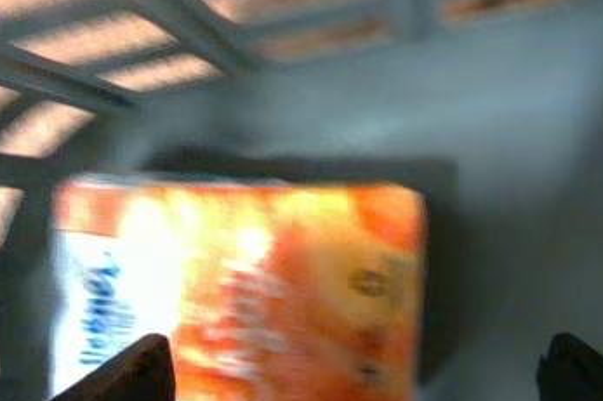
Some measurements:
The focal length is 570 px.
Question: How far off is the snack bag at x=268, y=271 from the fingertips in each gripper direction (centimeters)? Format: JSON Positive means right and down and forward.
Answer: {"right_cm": -1.5, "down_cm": -0.8, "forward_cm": 1.6}

